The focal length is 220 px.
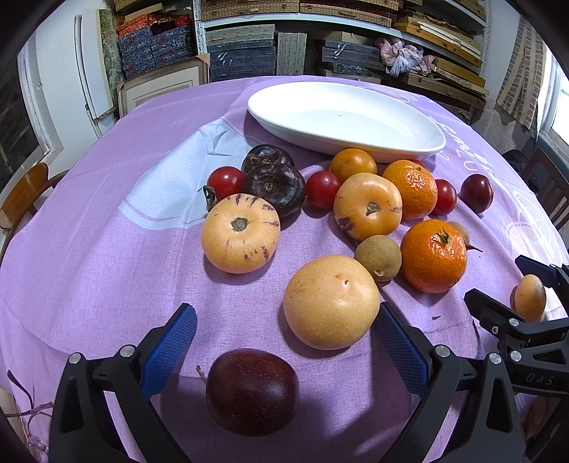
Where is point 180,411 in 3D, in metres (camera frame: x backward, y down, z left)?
(-0.078, 0.087, 0.054)

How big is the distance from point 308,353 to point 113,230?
169mm

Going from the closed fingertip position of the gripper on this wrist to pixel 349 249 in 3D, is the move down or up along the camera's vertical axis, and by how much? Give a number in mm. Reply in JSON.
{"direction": "up", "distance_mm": 30}

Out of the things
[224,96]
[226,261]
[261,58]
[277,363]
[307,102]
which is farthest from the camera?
[261,58]

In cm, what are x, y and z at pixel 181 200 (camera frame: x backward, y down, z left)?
(-16.9, -3.6, 8.8)

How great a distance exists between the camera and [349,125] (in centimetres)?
24.8

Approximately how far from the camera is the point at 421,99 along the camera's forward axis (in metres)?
0.47

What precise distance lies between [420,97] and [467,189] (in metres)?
0.60

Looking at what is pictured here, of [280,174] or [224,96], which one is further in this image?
[224,96]

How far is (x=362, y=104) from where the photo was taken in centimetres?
29.8

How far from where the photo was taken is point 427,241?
10.1cm

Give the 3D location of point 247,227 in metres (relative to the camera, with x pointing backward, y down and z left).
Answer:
(-0.115, -0.008, 0.020)

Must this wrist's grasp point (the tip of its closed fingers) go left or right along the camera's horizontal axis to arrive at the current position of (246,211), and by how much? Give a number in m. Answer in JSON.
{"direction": "left", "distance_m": 0.021}

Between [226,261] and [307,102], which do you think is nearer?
[226,261]

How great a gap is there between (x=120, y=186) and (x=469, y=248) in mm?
339

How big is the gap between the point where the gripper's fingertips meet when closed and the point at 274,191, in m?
0.07

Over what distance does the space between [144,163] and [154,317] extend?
8.02 inches

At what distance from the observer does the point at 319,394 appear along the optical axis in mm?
89

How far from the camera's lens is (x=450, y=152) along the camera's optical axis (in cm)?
23.5

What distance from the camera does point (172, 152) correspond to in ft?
0.60

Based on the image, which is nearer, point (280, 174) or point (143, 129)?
point (280, 174)

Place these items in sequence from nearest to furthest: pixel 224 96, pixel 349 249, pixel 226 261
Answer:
pixel 226 261
pixel 349 249
pixel 224 96

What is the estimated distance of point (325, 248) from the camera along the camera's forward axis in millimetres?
140

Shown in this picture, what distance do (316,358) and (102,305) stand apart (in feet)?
0.48

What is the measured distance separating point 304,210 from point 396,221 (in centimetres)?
6.7

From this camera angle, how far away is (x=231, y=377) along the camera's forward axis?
0.07 meters

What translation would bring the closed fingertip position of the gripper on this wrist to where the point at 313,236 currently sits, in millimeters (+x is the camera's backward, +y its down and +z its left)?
(-16, -39, -19)
